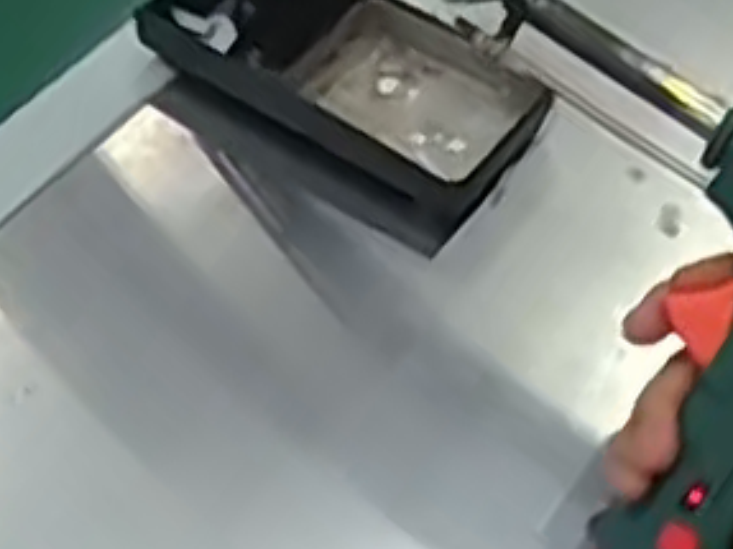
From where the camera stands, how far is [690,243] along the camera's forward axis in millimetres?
571

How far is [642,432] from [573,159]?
0.171 meters

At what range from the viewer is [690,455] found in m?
0.446

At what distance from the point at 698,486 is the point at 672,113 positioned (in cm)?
11.9

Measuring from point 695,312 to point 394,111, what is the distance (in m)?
0.184

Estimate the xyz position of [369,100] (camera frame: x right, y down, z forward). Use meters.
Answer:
(0.001, -0.074, 0.599)

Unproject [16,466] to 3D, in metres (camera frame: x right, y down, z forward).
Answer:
(-0.121, 0.066, 0.488)

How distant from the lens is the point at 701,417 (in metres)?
0.446

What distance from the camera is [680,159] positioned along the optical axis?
468 millimetres

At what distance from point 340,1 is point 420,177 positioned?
10.3 centimetres

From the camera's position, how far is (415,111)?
1.946 ft

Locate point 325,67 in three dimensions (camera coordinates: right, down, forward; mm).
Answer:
(-18, -90, 612)

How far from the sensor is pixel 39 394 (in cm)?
50.9

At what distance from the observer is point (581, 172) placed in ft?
1.938

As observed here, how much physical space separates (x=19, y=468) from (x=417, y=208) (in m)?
0.186

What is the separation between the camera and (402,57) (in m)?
0.613

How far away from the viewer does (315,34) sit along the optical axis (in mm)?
610
